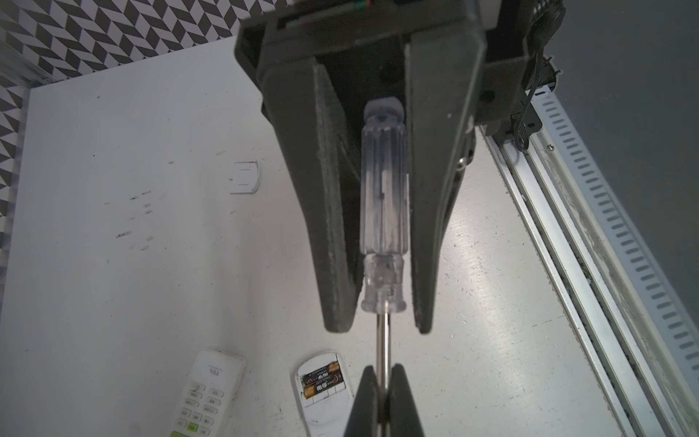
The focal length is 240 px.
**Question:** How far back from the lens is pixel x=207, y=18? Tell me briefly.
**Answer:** Depth: 45.6 cm.

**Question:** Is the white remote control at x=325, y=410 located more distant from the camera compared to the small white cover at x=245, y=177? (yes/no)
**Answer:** no

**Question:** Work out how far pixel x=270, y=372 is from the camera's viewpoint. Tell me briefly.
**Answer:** Roughly 29.4 cm from the viewpoint.

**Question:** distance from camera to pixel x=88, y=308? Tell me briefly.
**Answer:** 32.4 cm, roughly.

